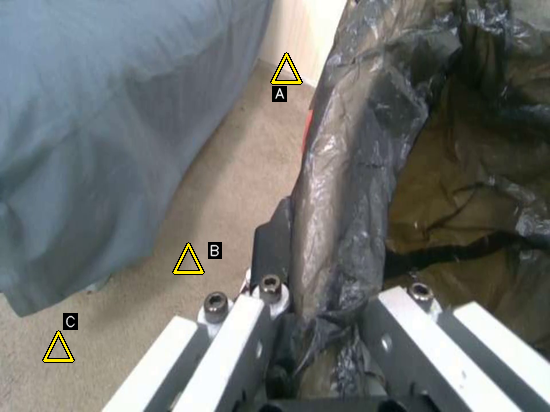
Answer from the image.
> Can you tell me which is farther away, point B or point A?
point A
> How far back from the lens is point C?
37.9cm
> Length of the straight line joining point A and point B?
64.9cm
